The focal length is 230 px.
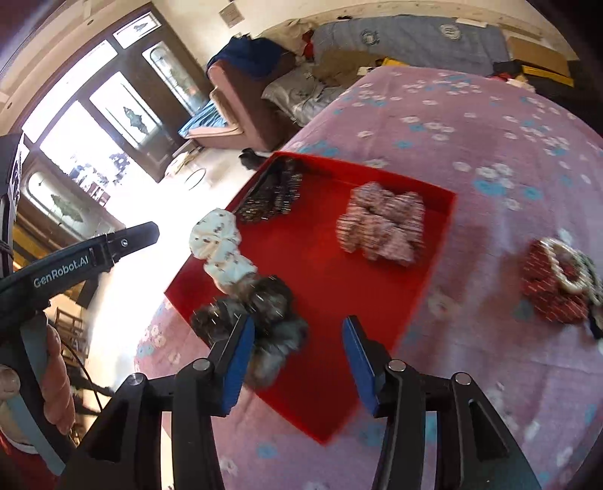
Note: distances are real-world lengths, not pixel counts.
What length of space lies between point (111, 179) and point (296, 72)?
323.5 centimetres

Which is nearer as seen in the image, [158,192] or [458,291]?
[458,291]

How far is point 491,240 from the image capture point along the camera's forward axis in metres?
0.17

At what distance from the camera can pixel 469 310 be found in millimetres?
151

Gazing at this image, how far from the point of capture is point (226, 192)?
1814mm

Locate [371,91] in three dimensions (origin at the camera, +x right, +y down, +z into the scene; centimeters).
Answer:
(15.2, -35.1, 37.0)

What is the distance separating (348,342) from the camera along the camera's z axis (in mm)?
103

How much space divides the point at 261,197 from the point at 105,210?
10.413ft

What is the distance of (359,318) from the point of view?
0.19 meters

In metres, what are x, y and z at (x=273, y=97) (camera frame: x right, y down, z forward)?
(-0.173, -1.151, 1.339)

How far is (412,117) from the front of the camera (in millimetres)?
292

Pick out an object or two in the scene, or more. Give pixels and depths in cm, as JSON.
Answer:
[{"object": "fuzzy scrunchie", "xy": [259, 320], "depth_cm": 17.3}]

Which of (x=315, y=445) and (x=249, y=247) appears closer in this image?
(x=315, y=445)

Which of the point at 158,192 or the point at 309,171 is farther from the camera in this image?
the point at 158,192

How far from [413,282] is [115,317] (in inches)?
98.28

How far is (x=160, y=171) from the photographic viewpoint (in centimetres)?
277.5

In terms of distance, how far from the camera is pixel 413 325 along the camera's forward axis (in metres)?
0.17

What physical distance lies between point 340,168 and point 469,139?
0.690 feet
